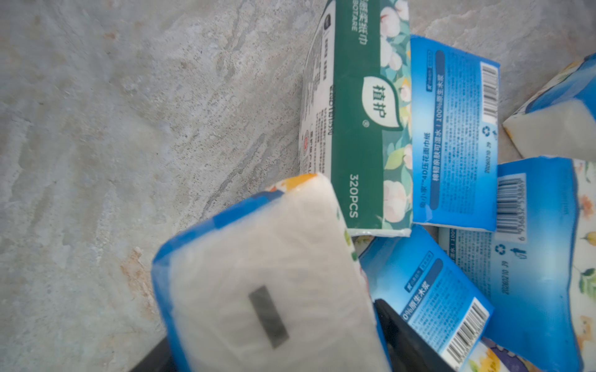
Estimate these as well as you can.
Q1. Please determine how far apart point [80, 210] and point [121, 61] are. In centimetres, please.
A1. 12.4 cm

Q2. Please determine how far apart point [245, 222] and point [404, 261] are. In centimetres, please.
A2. 12.6 cm

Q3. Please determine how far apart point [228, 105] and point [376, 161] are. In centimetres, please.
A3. 14.6 cm

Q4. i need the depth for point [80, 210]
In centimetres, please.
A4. 17.0 cm

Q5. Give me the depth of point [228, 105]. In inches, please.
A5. 7.7 in

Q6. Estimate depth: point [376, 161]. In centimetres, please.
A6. 11.6 cm

